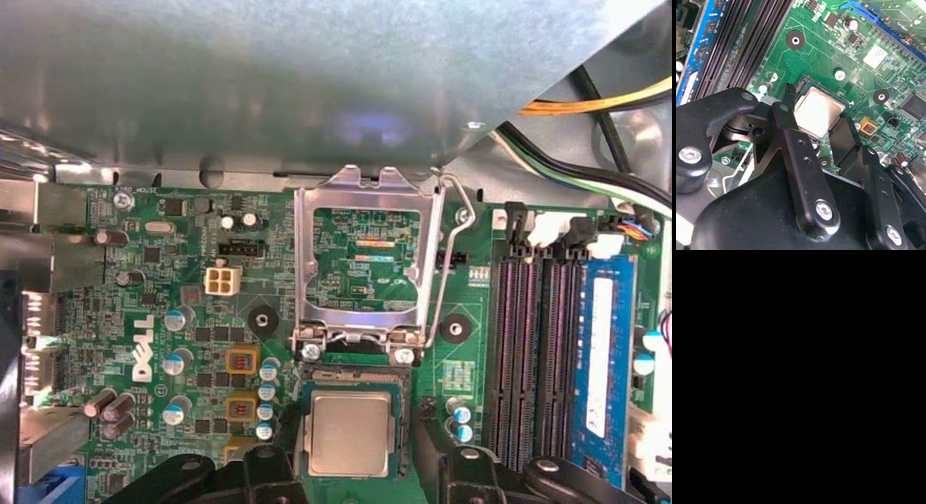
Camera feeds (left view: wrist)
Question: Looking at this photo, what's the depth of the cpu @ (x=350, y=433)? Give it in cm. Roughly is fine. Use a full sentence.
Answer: The distance between the lens and the cpu @ (x=350, y=433) is 15 centimetres.

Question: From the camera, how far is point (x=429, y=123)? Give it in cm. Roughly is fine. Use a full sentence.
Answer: Point (x=429, y=123) is at a depth of 9 centimetres.

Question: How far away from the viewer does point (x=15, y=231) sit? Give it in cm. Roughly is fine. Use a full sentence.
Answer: The distance from the camera to point (x=15, y=231) is 13 centimetres.

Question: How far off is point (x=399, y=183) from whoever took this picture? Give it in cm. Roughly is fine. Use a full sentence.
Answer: Seen from the camera, point (x=399, y=183) lies at a depth of 13 centimetres.

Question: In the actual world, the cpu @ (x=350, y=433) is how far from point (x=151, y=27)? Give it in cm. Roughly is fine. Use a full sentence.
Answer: The straight-line distance between the cpu @ (x=350, y=433) and point (x=151, y=27) is 14 centimetres.

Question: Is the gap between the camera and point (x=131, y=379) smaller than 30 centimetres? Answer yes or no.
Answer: yes

